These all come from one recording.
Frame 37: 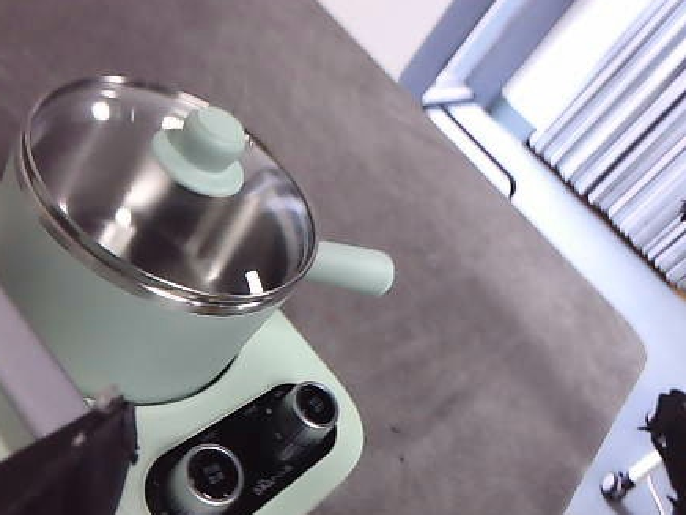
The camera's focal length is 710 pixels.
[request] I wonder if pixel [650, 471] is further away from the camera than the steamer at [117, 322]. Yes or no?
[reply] Yes
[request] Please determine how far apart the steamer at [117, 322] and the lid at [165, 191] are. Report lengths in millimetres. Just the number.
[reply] 66
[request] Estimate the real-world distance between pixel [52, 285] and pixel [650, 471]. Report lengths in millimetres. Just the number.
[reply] 2187
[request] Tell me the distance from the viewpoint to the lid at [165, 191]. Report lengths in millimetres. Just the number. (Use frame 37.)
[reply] 356
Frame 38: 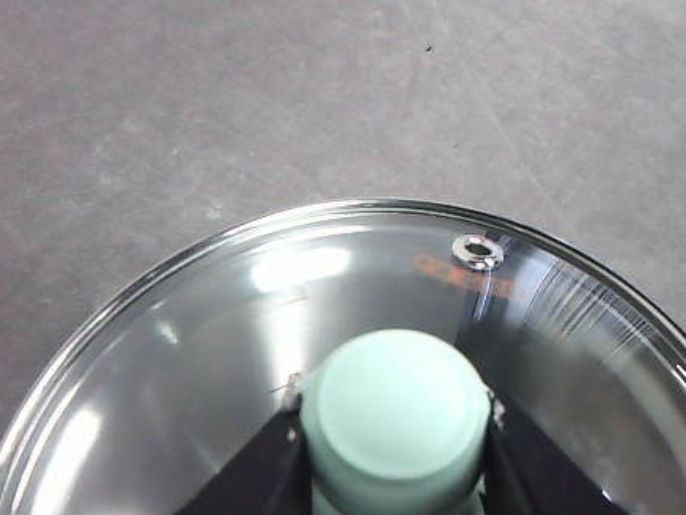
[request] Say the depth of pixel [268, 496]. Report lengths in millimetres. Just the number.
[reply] 88
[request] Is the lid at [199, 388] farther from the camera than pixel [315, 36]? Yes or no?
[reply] No
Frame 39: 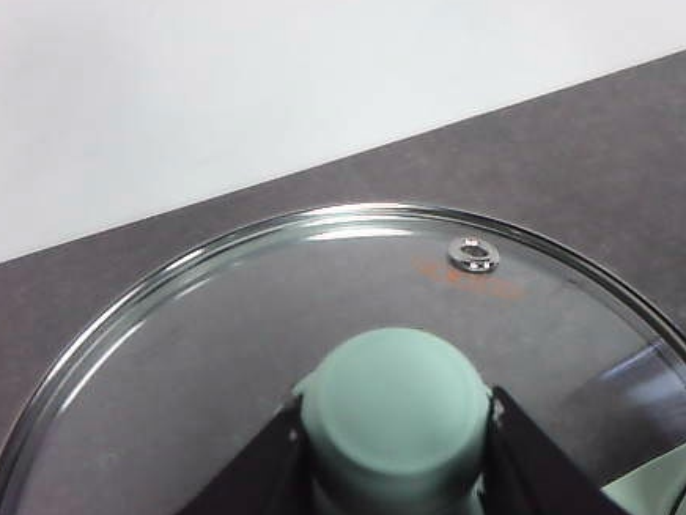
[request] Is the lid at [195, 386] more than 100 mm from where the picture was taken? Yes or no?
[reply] Yes
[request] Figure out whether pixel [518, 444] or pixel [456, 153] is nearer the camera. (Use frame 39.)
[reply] pixel [518, 444]
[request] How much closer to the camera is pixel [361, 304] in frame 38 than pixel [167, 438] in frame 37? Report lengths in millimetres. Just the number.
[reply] 209
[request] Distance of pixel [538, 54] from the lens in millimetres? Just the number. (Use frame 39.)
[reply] 688
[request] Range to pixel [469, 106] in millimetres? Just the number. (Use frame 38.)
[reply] 431
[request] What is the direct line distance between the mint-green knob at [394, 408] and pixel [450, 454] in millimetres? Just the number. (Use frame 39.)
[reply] 11
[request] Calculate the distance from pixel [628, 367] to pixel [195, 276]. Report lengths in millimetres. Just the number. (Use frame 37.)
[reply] 659
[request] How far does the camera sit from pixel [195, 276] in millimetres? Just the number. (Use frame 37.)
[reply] 343
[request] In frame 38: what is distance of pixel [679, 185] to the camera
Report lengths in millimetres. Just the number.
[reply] 389
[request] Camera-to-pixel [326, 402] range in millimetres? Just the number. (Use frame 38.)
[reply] 110
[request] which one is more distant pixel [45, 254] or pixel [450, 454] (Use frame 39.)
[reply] pixel [45, 254]
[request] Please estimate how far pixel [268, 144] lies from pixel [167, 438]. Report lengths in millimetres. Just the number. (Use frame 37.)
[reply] 414
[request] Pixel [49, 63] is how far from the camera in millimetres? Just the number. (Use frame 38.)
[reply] 455
